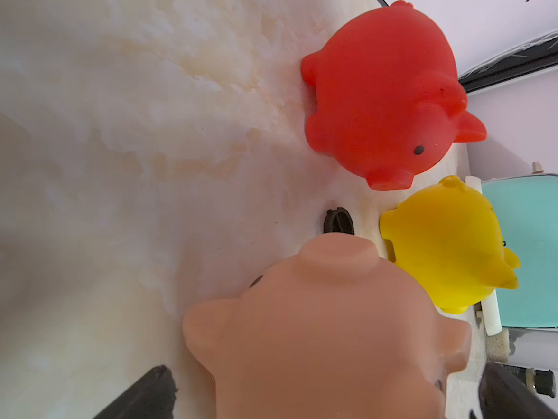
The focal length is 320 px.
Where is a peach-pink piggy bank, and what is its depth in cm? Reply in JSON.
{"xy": [330, 353], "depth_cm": 10.4}
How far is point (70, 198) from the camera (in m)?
0.117
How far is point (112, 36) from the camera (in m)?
0.136
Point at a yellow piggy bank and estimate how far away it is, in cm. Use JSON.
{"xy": [441, 229], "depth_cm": 28.5}
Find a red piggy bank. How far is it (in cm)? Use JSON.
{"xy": [387, 122], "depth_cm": 19.8}
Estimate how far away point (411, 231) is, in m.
0.301
